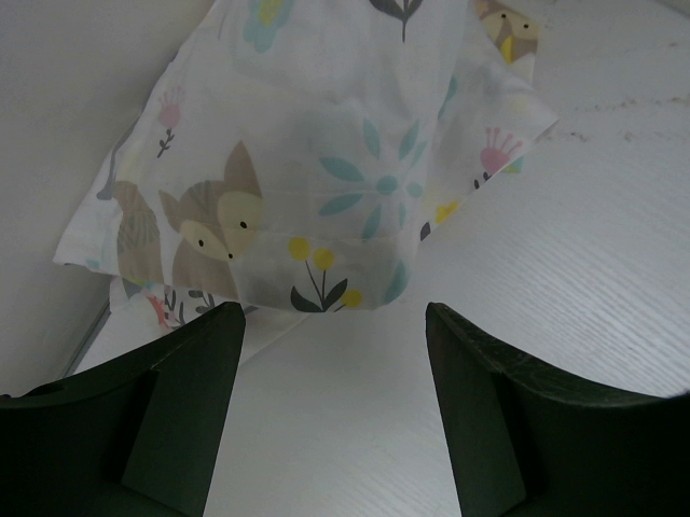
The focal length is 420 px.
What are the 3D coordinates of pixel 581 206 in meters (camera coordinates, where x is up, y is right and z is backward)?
(0.027, 0.108, -0.193)

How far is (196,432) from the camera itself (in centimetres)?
10.5

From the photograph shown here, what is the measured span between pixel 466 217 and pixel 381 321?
0.214 feet

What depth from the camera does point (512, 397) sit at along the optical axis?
0.072 metres

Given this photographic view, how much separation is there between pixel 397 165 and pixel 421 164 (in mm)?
11

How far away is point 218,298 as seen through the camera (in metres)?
0.168

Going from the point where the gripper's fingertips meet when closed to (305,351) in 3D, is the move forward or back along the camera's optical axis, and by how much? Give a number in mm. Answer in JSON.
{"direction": "forward", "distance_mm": 66}

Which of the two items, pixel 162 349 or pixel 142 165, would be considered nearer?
pixel 162 349

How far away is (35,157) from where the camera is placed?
16.4 cm

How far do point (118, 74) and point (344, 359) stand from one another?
0.161m

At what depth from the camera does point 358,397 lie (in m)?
0.211

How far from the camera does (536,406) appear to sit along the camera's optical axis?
62 mm

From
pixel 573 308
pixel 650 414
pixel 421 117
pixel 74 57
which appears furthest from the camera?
pixel 573 308

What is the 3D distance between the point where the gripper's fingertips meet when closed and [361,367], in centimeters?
7.2

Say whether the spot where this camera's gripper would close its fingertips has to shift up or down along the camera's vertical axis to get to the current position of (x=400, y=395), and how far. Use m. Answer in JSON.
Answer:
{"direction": "down", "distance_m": 0.048}

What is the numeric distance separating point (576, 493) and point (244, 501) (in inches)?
8.19

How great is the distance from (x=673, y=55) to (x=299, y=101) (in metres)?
0.179

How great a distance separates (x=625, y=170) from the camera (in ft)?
0.623

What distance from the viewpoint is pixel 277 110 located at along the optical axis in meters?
0.122

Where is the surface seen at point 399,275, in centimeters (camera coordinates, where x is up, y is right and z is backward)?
(-0.3, 1.7, -13.8)

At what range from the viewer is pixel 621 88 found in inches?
7.47

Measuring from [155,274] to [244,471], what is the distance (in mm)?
119

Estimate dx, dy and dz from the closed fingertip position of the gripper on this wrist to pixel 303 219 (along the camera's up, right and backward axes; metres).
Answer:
(0.030, -0.008, 0.018)

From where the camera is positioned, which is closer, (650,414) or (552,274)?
(650,414)

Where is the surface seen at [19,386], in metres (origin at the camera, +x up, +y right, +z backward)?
(-0.070, -0.189, -0.241)

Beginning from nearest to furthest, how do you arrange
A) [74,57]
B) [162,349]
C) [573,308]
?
[162,349]
[74,57]
[573,308]

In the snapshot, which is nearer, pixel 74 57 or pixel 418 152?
pixel 418 152
